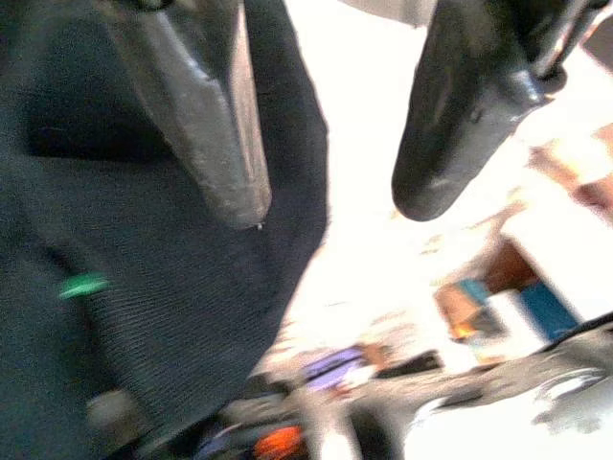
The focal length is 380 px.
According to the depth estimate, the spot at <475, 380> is one hundred sixty millimetres from the camera.
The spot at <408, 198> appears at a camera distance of ninety-three millimetres.
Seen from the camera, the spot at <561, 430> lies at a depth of one hundred fifty-two millimetres.
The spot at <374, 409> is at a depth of one hundred forty-seven millimetres.
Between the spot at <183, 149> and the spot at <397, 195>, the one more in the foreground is the spot at <183, 149>.
